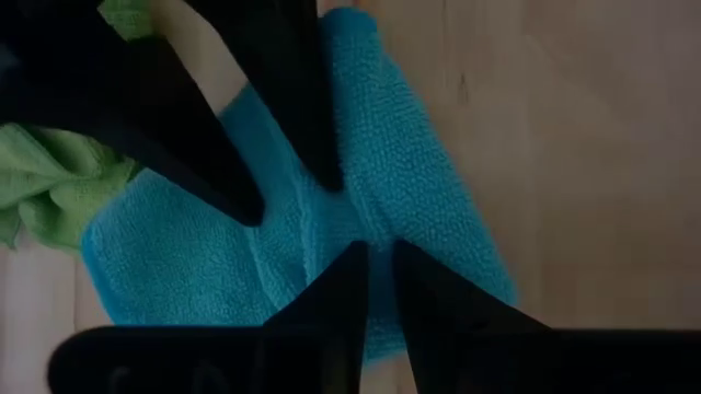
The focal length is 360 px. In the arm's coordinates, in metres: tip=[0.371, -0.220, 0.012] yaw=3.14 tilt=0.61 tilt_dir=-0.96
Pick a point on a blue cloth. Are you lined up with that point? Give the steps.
Blue cloth: pixel (186, 268)
Spot straight below the gripper: (387, 261)
Gap right in the picture: about -0.084 m
Gap up in the picture: about -0.004 m
Picture right, in the arm's axes = (cos(yaw), sin(yaw)) = (cos(3.14), sin(3.14)) = (-1.000, 0.002)
Picture up, in the arm's axes = (-sin(yaw), cos(yaw)) = (-0.002, -1.000)
Move = gap right * picture right + gap up * picture up = -0.084 * (-1.000, 0.002) + (-0.004) * (-0.002, -1.000) = (0.084, 0.004) m
Target = tip + move = (0.371, -0.220) + (0.084, 0.004) = (0.455, -0.216) m
Distance to move = sqrt(0.084^2 + 0.004^2) = 0.084 m
Lined up (within 0.02 m)? 0.084 >= 0.02, so no
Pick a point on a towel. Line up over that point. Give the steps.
Towel: pixel (64, 174)
Spot straight below the gripper: (387, 261)
Gap right in the picture: about -0.156 m
Gap up in the picture: about 0.040 m
Picture right, in the arm's axes = (cos(yaw), sin(yaw)) = (cos(3.14), sin(3.14)) = (-1.000, 0.002)
Picture up, in the arm's axes = (-sin(yaw), cos(yaw)) = (-0.002, -1.000)
Move = gap right * picture right + gap up * picture up = -0.156 * (-1.000, 0.002) + 0.040 * (-0.002, -1.000) = (0.156, -0.040) m
Target = tip + move = (0.371, -0.220) + (0.156, -0.040) = (0.527, -0.260) m
Distance to move = sqrt(0.156^2 + (-0.040)^2) = 0.161 m
Lined up before the move (within 0.02 m)? 0.161 >= 0.02, so no
